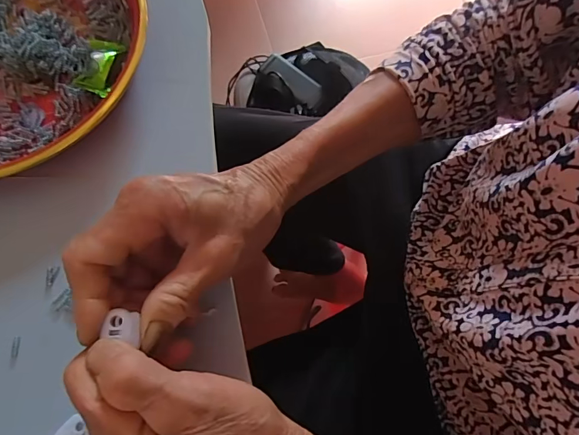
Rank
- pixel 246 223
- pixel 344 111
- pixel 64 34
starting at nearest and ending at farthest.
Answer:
pixel 246 223 < pixel 344 111 < pixel 64 34

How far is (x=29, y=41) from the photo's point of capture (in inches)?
11.29

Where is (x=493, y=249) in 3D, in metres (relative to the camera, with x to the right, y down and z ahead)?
(0.141, 0.022, 0.282)

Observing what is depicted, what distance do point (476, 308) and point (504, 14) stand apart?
0.196 m

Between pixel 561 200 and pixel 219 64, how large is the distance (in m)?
1.345

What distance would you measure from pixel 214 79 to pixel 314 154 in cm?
124.8

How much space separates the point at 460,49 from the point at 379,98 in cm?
7.1

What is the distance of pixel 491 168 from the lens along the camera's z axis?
300mm

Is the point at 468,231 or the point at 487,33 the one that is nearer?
the point at 487,33

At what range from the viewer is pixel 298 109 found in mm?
704

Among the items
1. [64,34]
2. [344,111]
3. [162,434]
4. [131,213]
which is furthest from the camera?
[64,34]

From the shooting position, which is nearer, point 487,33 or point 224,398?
point 224,398

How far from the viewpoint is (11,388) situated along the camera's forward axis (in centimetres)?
24.0

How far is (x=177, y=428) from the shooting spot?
6.65 inches

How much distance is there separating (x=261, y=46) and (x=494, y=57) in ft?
4.399

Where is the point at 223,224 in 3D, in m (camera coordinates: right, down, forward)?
(-0.034, 0.003, 0.209)

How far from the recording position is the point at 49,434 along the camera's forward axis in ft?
0.755

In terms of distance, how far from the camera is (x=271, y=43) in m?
1.520

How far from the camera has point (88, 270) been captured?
18.9 cm

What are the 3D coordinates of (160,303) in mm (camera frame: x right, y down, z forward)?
(-61, 41, 195)

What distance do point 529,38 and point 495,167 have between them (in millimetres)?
85

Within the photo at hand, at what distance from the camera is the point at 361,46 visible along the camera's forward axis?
1633mm

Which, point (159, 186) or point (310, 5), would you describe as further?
point (310, 5)
